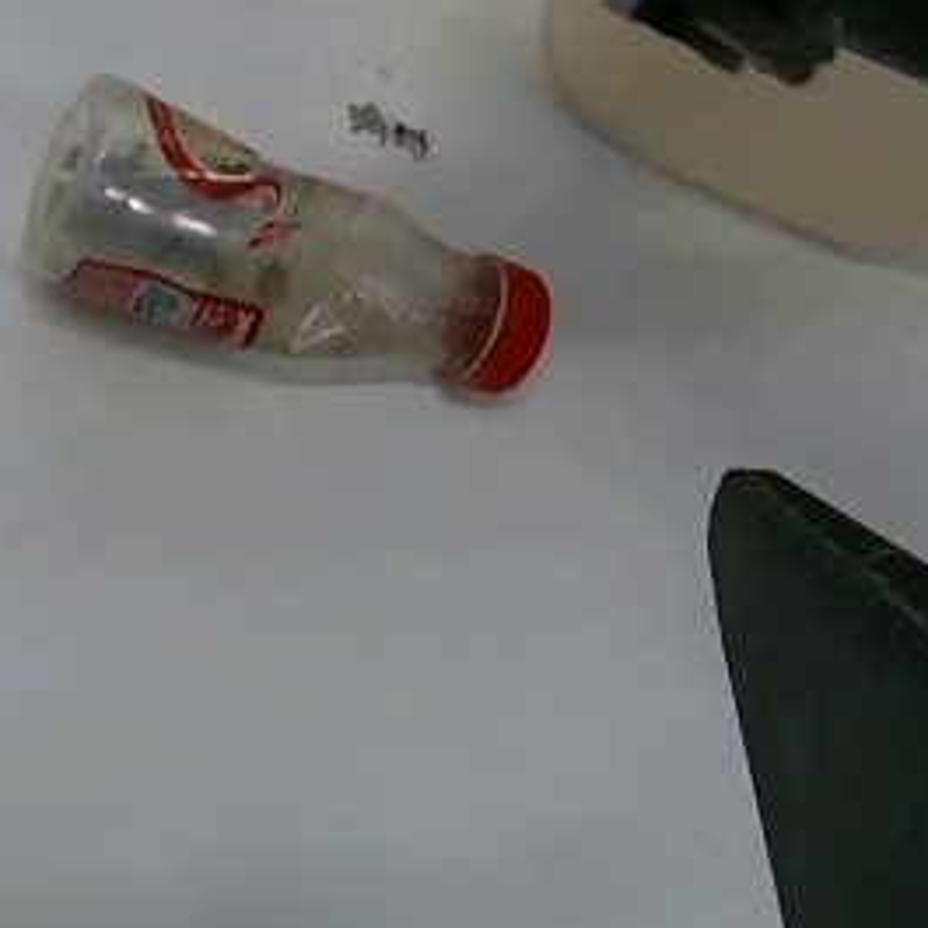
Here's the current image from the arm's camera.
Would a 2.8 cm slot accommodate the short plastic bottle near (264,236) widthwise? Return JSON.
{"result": false}
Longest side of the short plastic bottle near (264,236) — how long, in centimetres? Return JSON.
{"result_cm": 14.9}
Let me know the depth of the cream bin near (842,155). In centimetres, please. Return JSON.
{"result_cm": 46.3}
